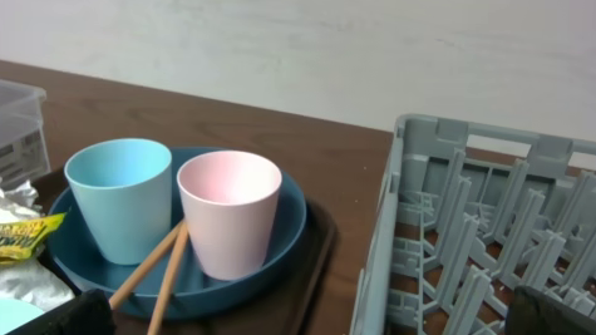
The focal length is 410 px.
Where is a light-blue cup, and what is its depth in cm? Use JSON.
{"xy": [118, 172], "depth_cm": 33.2}
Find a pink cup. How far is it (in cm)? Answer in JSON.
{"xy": [230, 181], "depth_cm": 32.8}
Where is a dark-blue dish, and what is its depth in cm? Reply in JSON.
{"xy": [205, 295], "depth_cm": 26.6}
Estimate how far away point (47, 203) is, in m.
0.40
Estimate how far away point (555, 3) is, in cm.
46.8
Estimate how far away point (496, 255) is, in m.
0.37
